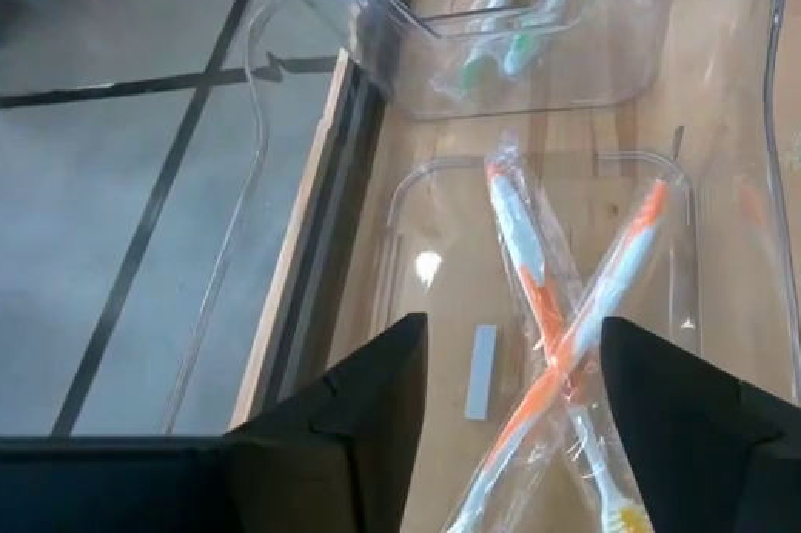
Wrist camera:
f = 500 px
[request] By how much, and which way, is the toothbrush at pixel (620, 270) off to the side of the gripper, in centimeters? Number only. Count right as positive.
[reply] 5
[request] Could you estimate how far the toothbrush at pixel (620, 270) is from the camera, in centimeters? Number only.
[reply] 21
